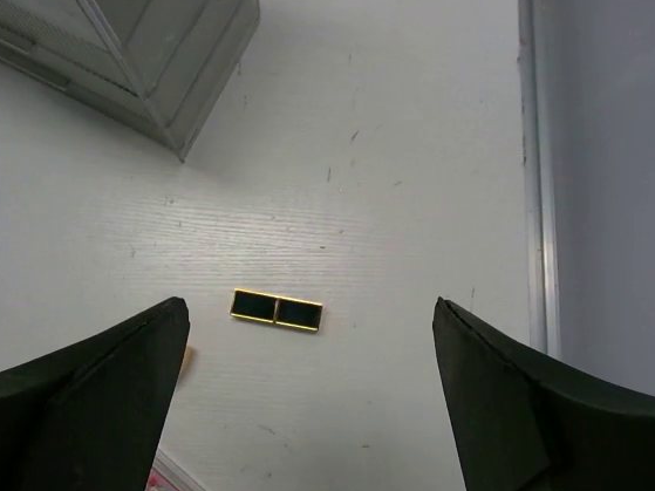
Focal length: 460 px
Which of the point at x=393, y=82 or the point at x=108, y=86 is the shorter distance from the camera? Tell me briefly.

Looks like the point at x=108, y=86.

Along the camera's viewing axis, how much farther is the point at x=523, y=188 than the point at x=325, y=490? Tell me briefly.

64 mm, approximately.

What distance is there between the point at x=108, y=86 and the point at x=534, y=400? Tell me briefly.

337 mm

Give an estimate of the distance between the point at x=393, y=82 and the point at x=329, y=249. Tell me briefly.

Around 175 mm.

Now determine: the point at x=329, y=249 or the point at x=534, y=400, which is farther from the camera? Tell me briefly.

The point at x=329, y=249.

